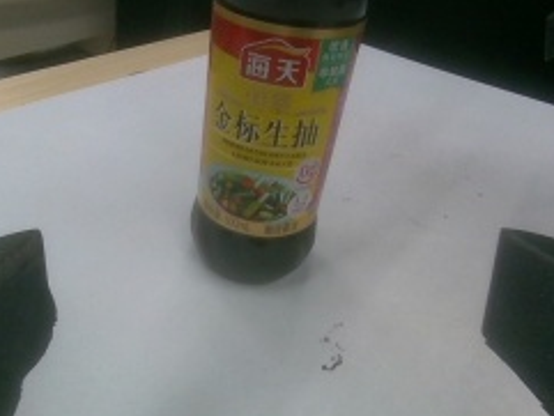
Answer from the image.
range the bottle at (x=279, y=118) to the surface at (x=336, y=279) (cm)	10.8
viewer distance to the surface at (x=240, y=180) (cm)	21.6
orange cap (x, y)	not in view
